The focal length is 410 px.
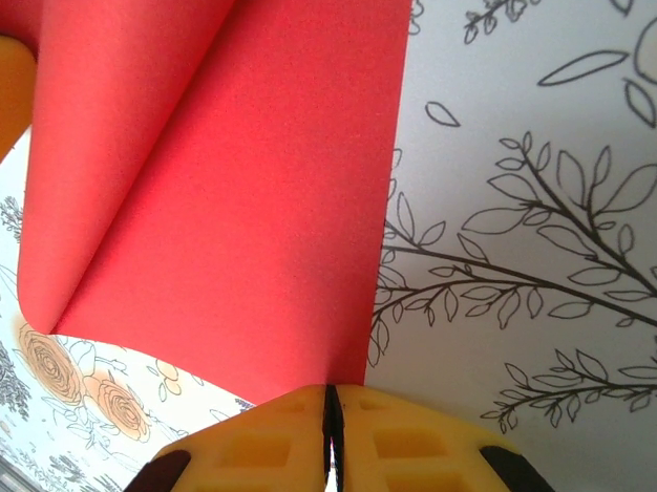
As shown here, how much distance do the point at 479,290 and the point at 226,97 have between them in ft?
0.183

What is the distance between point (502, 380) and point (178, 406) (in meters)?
0.098

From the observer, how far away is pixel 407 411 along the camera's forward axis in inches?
2.95

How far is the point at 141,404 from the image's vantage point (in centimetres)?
13.8

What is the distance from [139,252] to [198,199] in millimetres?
27

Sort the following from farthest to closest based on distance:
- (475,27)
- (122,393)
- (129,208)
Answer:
(122,393), (129,208), (475,27)

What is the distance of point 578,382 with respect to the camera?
6.6 cm

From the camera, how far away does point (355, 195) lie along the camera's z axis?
0.072 meters

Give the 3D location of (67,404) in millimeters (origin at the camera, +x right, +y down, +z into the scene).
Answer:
(-108, 66, 168)

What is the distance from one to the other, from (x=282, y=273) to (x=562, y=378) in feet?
0.176

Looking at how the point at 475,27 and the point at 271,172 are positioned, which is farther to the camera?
the point at 271,172

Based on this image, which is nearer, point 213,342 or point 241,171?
point 241,171

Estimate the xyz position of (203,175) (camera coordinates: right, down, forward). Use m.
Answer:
(-0.026, -0.014, 0.084)

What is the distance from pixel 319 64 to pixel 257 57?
1.1 centimetres

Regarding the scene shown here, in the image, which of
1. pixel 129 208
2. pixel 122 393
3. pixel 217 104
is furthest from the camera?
pixel 122 393

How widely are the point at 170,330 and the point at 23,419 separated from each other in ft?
0.507

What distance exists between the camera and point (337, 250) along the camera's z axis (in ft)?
0.253

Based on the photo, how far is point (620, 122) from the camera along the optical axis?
0.168ft

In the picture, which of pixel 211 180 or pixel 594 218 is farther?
pixel 211 180

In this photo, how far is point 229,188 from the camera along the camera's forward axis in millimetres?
82

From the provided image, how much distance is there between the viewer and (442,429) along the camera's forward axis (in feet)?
0.225

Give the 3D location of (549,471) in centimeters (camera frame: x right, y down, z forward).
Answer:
(4.0, 4.1, 7.4)

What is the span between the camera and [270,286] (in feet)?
0.288
